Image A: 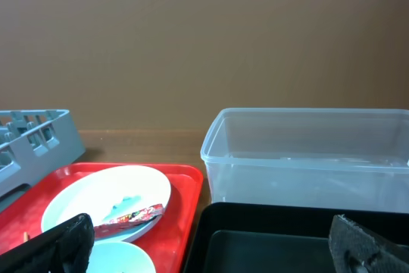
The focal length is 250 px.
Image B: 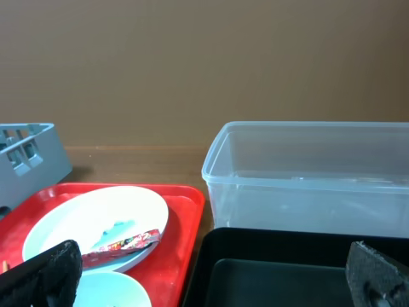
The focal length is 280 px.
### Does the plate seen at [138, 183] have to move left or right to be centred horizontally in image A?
right

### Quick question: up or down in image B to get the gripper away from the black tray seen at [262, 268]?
up

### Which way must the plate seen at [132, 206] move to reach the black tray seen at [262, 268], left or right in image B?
right

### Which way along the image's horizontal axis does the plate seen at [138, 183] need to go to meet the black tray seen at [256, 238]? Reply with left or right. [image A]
right

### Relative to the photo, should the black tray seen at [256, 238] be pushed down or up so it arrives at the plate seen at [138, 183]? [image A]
up

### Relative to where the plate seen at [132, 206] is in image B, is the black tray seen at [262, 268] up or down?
down

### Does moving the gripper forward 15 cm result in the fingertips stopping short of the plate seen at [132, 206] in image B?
Yes.

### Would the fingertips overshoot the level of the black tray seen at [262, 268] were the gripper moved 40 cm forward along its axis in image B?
Yes.

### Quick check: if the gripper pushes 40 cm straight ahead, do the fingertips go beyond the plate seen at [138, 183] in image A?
Yes.

